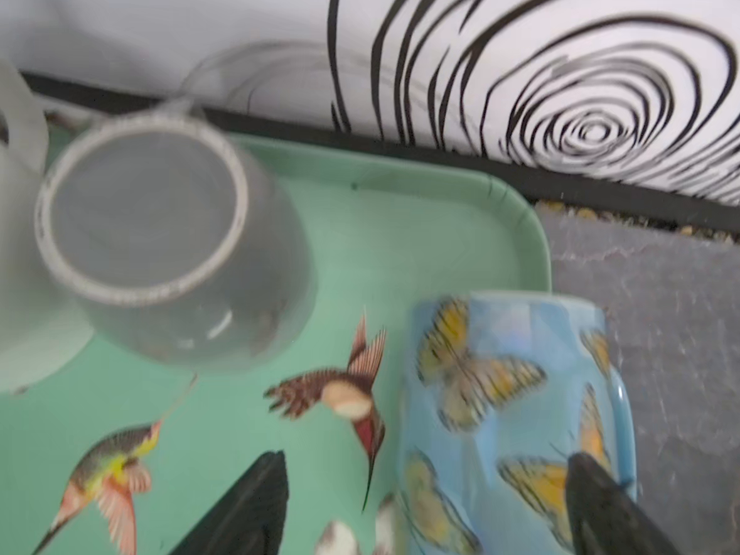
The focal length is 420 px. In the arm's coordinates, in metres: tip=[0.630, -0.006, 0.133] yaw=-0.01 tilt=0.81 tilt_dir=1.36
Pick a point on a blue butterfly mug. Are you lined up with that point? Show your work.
Blue butterfly mug: at (512, 385)
Going straight down, the gripper lands at: (374, 425)
Gap right in the picture ~ 0.038 m
Gap up in the picture ~ 0.016 m
Picture right, in the arm's axes = (cos(yaw), sin(yaw)) = (cos(-0.01), sin(-0.01)) = (1.000, -0.010)
Picture up, in the arm's axes = (-sin(yaw), cos(yaw)) = (0.010, 1.000)
Move = gap right * picture right + gap up * picture up = 0.038 * (1.000, -0.010) + 0.016 * (0.010, 1.000) = (0.038, 0.016) m
New position = tip + move = (0.630, -0.006) + (0.038, 0.016) = (0.668, 0.010) m
Length of the move = sqrt(0.038**2 + 0.016**2) = 0.041 m
Lined up (within 0.02 m)? 0.041 >= 0.02, so no
